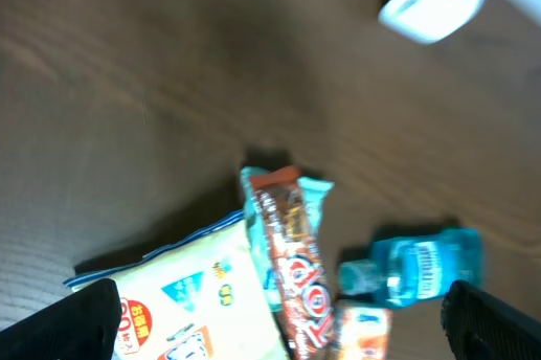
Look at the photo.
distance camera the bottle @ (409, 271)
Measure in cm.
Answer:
Approximately 33.4 centimetres.
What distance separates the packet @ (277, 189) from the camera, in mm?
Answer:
Approximately 280 millimetres.
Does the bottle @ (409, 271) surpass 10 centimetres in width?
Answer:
Nope.
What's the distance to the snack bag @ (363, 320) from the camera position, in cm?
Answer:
Approximately 32.2 centimetres.
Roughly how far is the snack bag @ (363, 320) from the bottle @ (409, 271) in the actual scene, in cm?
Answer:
Approximately 6.6 centimetres.
